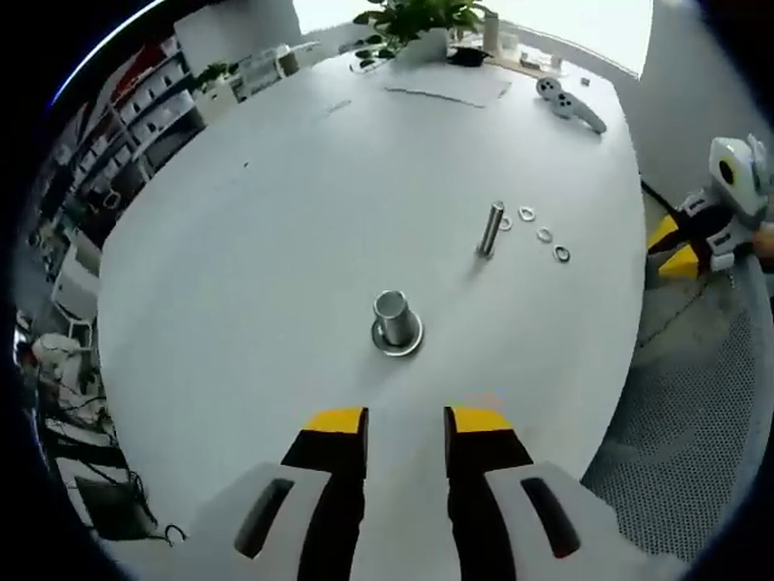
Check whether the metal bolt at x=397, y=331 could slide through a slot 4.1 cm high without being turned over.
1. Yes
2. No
2
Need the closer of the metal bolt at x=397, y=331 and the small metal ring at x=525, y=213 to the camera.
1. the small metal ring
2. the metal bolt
2
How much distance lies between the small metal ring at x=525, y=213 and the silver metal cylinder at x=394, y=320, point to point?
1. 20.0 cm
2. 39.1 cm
1
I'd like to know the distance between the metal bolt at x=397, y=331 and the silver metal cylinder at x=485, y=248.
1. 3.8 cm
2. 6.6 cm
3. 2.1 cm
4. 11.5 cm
4
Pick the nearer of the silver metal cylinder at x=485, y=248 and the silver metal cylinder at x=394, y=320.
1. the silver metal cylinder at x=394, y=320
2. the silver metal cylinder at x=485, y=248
1
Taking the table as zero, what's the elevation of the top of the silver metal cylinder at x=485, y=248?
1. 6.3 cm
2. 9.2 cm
1
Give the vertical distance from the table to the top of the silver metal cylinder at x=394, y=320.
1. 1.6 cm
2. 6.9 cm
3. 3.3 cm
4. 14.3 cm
2
